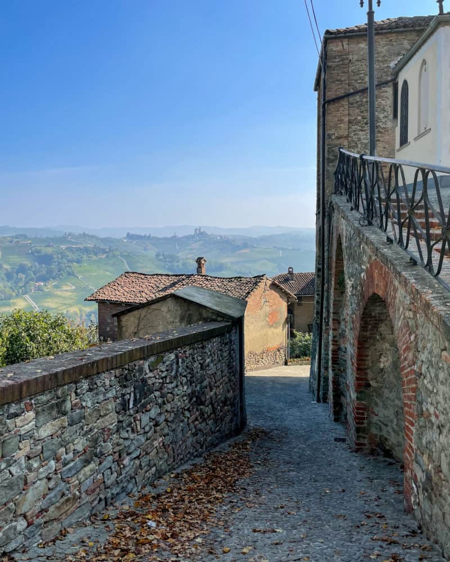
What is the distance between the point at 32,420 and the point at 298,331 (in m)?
34.8

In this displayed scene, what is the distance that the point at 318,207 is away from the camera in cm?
1572

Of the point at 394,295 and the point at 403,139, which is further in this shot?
the point at 403,139

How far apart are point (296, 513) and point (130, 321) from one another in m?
6.41

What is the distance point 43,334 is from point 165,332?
18117mm

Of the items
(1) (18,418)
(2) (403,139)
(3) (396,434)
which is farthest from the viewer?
(2) (403,139)

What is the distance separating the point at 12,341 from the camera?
897 inches

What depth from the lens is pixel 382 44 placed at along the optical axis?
1339 cm

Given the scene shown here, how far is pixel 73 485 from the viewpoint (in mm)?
4406

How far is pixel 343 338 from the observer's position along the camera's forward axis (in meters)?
10.2

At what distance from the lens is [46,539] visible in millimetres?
4027

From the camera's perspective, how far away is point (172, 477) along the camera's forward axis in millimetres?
6062

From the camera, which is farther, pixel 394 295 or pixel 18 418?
pixel 394 295

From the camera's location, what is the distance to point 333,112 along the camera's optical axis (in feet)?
44.7

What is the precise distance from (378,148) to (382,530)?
1140cm

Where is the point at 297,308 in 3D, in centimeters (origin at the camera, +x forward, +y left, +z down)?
(3831, -603, 226)

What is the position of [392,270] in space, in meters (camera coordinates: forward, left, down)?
(4.73, -1.71, -0.11)

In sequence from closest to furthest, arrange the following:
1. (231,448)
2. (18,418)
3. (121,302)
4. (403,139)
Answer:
(18,418) → (231,448) → (403,139) → (121,302)

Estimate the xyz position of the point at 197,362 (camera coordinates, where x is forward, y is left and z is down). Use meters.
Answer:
(7.23, 0.43, 1.27)

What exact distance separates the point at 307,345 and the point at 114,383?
95.6ft

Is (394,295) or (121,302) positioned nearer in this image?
(394,295)

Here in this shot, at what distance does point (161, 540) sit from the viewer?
4.19 meters

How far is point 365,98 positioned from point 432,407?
11.9 metres
